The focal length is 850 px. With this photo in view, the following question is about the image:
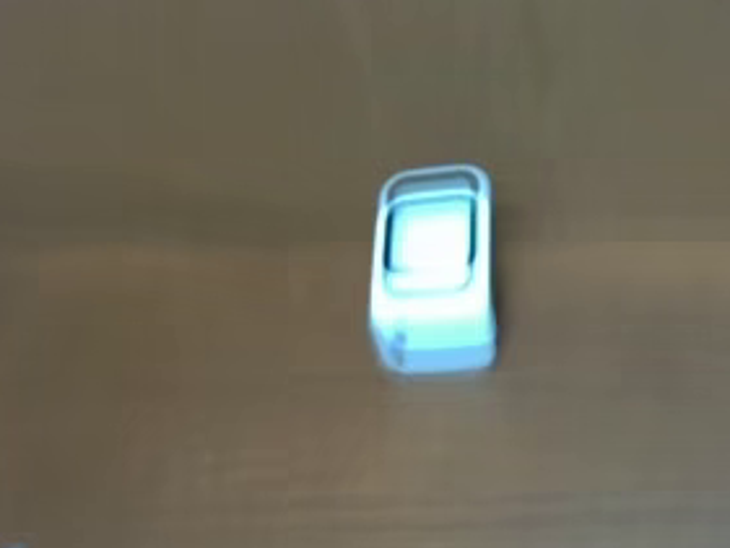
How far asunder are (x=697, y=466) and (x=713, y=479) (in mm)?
13

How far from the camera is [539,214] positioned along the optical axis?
715 millimetres

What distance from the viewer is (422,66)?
65.9 cm

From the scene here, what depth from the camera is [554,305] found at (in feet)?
2.155

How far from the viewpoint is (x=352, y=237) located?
80.5 cm

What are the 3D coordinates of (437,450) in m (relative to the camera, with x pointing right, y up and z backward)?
(0.052, -0.124, -0.586)

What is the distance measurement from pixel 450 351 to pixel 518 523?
0.143 m

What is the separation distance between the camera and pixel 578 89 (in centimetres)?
62.4

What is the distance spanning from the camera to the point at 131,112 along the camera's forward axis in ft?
2.643

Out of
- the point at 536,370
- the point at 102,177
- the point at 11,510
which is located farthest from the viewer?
the point at 102,177

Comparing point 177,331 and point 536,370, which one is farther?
point 177,331

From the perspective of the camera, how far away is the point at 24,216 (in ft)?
3.188

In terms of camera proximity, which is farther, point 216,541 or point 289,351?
point 289,351

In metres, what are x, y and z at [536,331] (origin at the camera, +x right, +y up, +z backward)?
(0.134, -0.044, -0.643)

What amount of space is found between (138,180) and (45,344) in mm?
181

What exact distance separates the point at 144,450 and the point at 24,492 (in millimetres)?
98

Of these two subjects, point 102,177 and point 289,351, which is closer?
point 289,351

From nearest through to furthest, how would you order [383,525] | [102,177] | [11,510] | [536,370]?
[383,525] < [536,370] < [11,510] < [102,177]

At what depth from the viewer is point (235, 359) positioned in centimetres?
72.1

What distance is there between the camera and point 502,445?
57.3cm

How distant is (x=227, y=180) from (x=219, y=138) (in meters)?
0.048

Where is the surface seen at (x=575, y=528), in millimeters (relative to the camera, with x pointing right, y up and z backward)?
(131, -158, -509)

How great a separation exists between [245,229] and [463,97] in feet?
0.959
